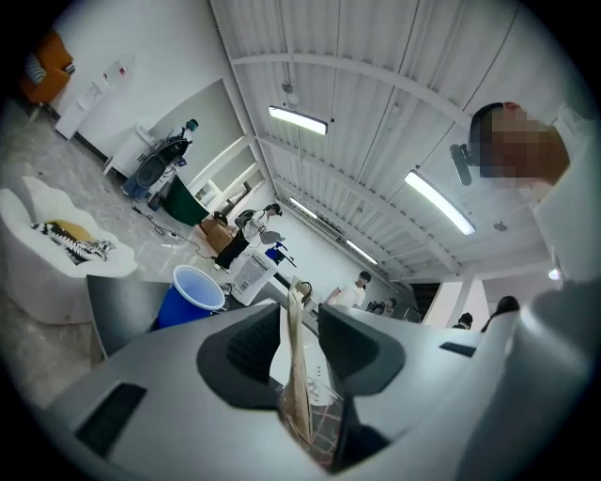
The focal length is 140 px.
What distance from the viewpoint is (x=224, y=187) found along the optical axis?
371.3cm

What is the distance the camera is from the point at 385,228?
3072 millimetres

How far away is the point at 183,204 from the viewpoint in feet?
7.213

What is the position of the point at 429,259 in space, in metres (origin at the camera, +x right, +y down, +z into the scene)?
(2.996, 0.508, 2.602)

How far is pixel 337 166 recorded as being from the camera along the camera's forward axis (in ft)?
8.476

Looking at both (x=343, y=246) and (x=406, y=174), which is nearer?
(x=406, y=174)

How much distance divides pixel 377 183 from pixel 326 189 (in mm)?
1506

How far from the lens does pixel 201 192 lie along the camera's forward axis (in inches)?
127.89

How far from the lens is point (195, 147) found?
2.291 metres

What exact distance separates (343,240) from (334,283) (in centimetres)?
149.2

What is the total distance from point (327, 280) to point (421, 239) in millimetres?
3076

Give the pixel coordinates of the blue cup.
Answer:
[194,293]

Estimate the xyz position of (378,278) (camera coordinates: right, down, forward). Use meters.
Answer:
(2.794, 1.450, 4.577)

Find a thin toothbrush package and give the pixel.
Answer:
(297,399)

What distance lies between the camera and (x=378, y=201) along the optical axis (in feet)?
7.973

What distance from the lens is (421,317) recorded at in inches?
122.57

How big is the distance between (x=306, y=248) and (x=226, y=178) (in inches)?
132.05

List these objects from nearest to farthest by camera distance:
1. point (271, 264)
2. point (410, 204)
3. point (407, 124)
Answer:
point (271, 264), point (407, 124), point (410, 204)

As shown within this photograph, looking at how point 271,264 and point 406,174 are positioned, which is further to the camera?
point 406,174
